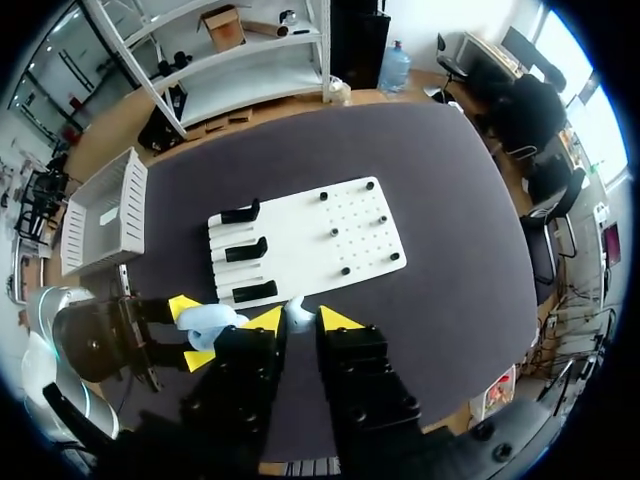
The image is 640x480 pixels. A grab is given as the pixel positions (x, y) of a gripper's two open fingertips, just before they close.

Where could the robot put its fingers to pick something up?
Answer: [[247, 240], [253, 267]]

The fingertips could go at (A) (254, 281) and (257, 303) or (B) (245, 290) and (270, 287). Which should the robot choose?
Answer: A

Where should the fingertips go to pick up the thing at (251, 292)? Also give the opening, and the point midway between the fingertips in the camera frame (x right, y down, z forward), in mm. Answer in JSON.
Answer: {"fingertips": [[255, 278], [261, 306]], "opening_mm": 42, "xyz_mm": [-71, 85, 292]}

